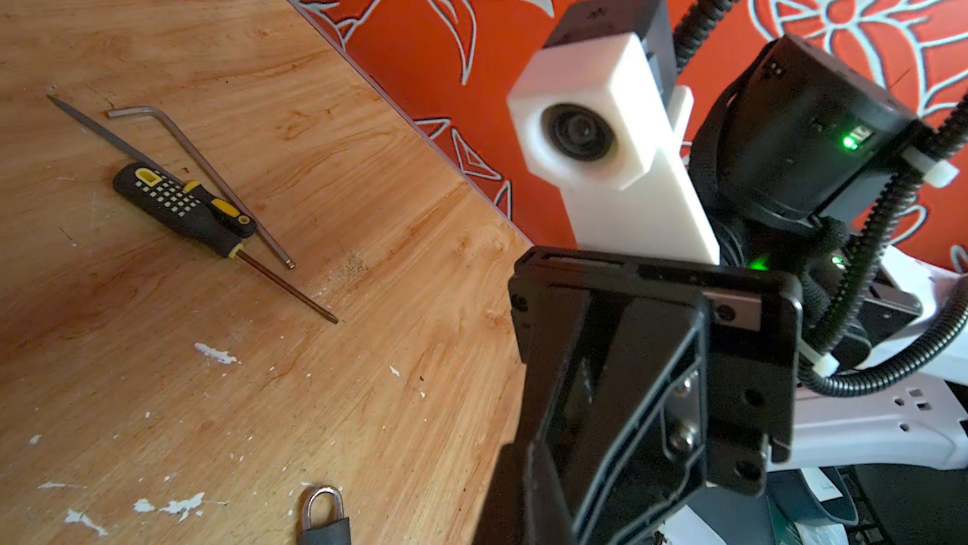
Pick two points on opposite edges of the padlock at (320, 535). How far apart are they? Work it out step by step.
True size ≈ 3.2 cm
Opposite edges: (298, 537), (349, 533)
Apparent size = √((349 − 298)² + (537 − 533)²) = 51 px
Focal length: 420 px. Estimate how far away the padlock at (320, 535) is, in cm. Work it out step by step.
Distance from the camera = focal length × true size ÷ apparent size = 420 × 3.2 ÷ 51 = 26.4 cm
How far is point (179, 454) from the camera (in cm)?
26.9
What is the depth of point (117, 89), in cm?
37.1
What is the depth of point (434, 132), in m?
0.70
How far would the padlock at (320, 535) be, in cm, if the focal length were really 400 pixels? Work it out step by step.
Distance from the camera = focal length × true size ÷ apparent size = 400 × 3.2 ÷ 51 = 25.1 cm
